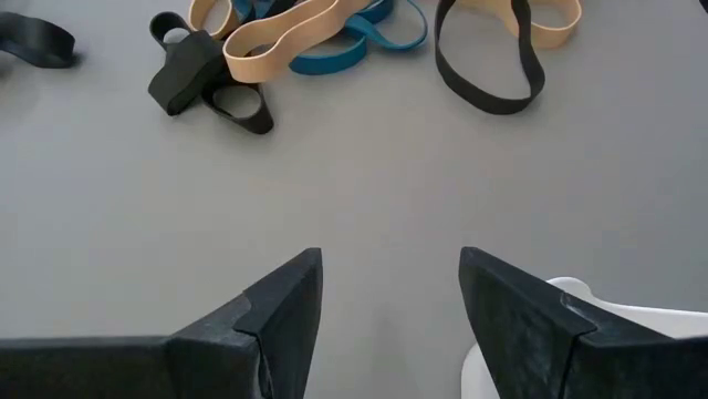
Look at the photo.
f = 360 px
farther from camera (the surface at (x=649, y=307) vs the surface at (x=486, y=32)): The surface at (x=486, y=32).
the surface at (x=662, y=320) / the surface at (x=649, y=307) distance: 0.9cm.
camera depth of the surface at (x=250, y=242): 19.4cm.
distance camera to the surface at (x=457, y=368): 16.6cm.
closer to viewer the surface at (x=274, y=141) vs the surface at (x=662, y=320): The surface at (x=662, y=320).
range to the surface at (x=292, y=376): 7.6cm.
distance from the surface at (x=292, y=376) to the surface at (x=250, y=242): 12.6cm.
